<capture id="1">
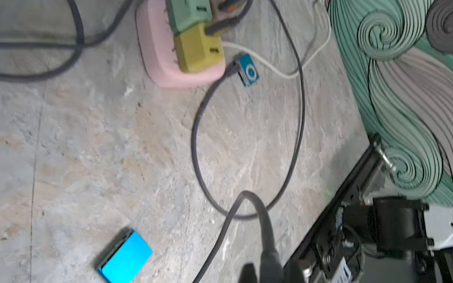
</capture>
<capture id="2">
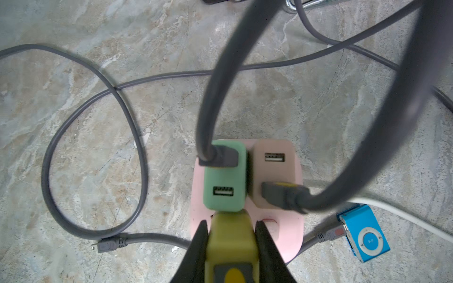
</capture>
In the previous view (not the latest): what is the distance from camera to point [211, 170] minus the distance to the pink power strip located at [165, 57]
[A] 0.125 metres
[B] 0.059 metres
[B]
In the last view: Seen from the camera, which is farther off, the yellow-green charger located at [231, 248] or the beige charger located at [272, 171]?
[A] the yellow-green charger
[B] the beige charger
[B]
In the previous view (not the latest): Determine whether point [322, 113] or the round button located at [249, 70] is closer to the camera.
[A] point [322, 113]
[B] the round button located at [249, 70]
[B]
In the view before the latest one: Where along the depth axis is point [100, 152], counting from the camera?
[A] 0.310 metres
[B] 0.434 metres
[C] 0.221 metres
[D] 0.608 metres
[A]
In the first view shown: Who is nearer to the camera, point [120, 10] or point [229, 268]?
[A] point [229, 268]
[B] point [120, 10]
[B]
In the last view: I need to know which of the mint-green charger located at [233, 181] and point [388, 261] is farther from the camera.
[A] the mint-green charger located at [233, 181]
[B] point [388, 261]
[B]
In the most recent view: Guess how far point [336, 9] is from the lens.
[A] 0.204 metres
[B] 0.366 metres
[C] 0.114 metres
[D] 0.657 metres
[A]
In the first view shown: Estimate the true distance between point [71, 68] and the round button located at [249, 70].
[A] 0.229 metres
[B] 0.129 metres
[A]
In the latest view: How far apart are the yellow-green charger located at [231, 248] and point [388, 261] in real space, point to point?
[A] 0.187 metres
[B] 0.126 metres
[A]
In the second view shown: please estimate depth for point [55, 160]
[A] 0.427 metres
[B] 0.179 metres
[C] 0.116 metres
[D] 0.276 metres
[B]
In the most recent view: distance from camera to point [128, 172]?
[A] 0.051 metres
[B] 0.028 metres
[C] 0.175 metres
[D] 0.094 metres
[C]
